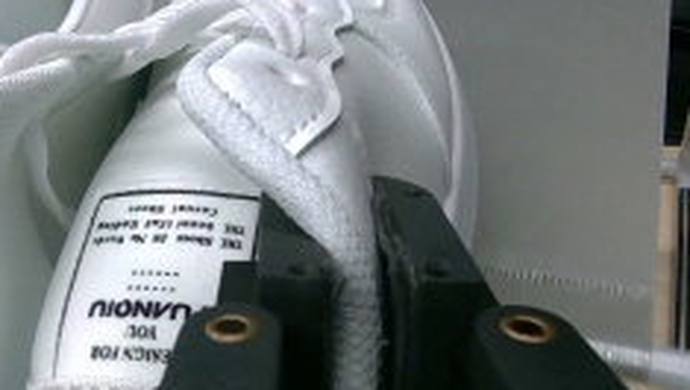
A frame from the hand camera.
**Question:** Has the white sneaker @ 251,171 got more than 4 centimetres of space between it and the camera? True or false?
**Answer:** true

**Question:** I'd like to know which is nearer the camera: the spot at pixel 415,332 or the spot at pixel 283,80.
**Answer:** spot at pixel 415,332

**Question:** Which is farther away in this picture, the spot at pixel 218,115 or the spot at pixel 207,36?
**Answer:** spot at pixel 207,36

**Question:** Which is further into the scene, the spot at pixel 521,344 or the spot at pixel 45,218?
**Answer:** spot at pixel 45,218

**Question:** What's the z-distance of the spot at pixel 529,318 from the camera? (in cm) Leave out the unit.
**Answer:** 7.4

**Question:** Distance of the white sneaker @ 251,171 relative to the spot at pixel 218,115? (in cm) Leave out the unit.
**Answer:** 1.1

